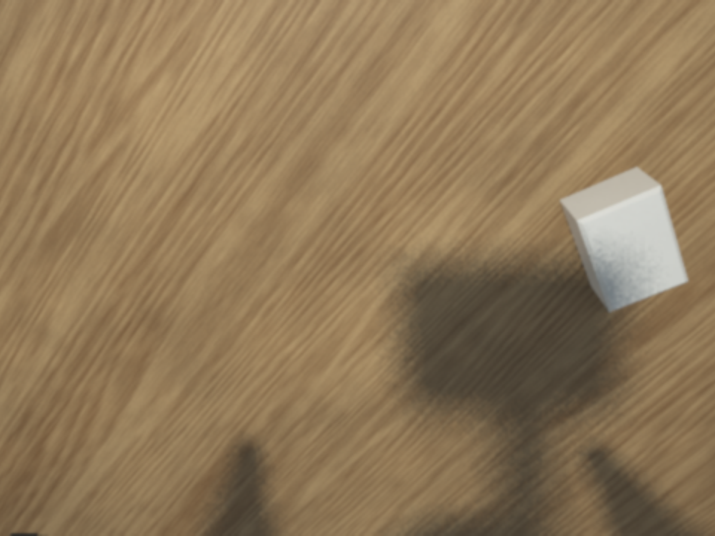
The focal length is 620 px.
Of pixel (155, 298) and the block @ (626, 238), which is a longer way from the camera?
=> Pixel (155, 298)
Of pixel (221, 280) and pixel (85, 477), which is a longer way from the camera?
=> Pixel (85, 477)
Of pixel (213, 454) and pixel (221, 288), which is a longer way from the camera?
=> Pixel (213, 454)
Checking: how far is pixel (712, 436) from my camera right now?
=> Roughly 229 millimetres
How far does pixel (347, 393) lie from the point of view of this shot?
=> Roughly 223 millimetres
